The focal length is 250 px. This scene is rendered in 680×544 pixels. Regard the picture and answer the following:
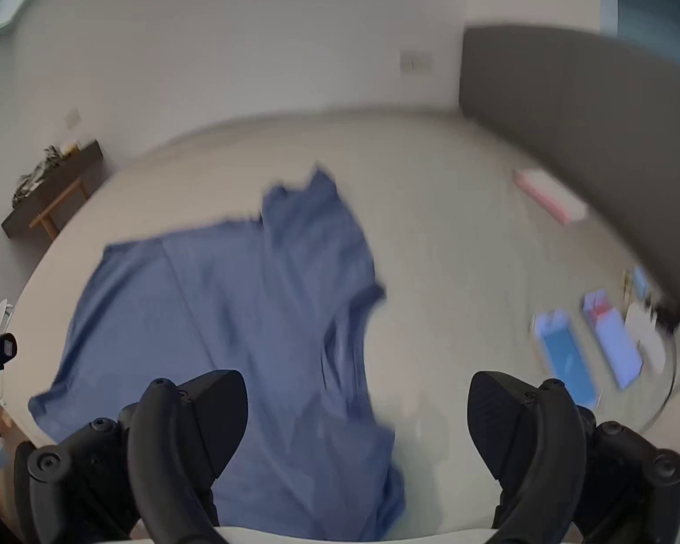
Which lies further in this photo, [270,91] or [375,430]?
[270,91]

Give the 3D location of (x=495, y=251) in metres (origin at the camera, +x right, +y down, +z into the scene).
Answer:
(0.279, -0.034, 0.393)

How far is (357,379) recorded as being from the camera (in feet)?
0.910

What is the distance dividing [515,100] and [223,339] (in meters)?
1.157

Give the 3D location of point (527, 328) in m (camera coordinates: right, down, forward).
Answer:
(0.267, 0.085, 0.289)

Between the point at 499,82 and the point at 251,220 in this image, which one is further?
the point at 499,82

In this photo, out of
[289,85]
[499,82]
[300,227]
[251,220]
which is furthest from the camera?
[289,85]

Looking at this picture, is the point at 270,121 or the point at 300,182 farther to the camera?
the point at 270,121

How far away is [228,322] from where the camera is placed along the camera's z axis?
0.343 m

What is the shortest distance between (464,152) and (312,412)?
32.19 inches

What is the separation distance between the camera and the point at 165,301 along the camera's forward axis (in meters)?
0.375

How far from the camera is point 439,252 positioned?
15.86 inches

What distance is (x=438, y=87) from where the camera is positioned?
104.5cm

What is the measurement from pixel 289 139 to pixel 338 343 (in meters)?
0.806

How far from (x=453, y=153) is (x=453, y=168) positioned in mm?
127

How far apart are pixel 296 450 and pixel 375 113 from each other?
1.261m

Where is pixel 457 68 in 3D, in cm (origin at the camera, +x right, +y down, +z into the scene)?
(61.3, -109.3, 95.5)

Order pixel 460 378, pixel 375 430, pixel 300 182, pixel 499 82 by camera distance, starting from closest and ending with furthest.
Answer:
pixel 375 430
pixel 460 378
pixel 300 182
pixel 499 82

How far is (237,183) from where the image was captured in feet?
2.074

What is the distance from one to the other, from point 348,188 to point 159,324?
0.472 meters

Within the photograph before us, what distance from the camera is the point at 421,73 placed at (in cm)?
99.3

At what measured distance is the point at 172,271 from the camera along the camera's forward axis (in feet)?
1.389

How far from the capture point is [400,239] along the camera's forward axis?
429 mm
